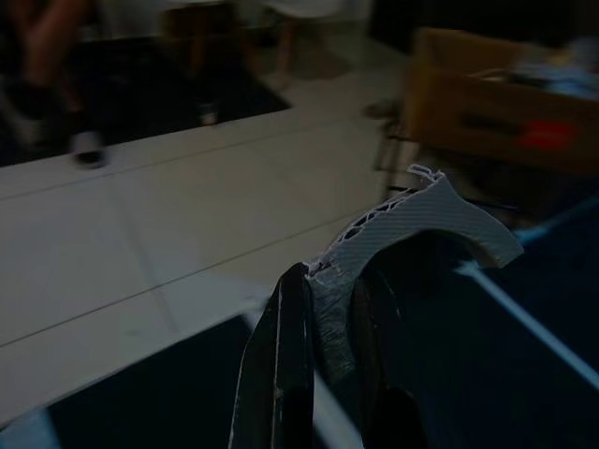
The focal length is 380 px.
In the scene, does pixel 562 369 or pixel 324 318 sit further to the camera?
pixel 562 369

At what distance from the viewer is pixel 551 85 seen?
815 millimetres

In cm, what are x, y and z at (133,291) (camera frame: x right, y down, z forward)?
(-42.9, 18.5, 98.2)

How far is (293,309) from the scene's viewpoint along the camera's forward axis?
0.078 meters

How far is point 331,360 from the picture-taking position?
8.9 cm

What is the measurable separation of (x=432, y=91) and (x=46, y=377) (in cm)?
103.0

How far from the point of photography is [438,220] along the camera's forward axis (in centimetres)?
8.9

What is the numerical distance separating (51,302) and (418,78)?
1.020 metres

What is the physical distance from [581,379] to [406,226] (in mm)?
1057

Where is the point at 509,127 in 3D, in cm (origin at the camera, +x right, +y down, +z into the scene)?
(45.7, -20.1, 83.2)

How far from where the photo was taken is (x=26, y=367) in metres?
0.834

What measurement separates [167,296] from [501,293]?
877 millimetres

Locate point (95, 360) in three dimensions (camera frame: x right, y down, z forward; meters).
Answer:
(-0.454, 0.314, 0.847)

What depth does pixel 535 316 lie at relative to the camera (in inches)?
38.27

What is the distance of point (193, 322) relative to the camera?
3.023ft

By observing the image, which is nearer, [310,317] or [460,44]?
[310,317]

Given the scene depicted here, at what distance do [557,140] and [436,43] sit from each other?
1.215ft

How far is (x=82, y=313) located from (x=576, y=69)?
1.262m

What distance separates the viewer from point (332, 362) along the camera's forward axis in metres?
0.089

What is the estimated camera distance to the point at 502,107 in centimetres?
81.1

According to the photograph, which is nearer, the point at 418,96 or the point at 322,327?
the point at 322,327
